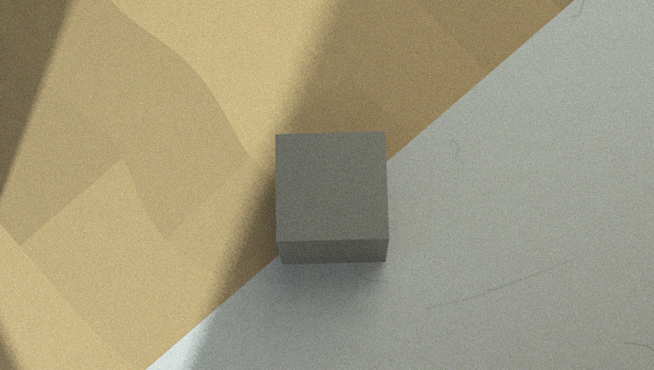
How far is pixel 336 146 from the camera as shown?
0.42 metres

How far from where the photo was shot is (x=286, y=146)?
416 mm

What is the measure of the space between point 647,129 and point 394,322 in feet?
0.42

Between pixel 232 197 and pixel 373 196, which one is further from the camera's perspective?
pixel 232 197

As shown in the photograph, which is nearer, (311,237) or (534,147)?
(311,237)

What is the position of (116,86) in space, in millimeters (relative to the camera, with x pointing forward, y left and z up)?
(467, 86, 40)

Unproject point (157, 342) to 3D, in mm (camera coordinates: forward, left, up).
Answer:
(438, 65, -61)

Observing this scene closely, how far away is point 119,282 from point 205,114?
2.99 inches

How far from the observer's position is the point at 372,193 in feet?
1.35

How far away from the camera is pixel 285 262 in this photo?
1.450ft

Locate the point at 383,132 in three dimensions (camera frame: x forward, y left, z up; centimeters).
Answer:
(41.7, -2.1, 1.9)

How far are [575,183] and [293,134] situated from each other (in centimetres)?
11.7

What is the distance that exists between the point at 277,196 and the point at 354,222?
0.096ft

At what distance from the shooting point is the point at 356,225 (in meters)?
0.41

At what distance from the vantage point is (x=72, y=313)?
44.2 centimetres

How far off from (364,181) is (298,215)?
1.05 inches

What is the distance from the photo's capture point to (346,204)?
0.41m

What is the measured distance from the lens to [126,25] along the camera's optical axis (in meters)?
0.47

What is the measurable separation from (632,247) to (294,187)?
0.14 meters

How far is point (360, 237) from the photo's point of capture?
407mm
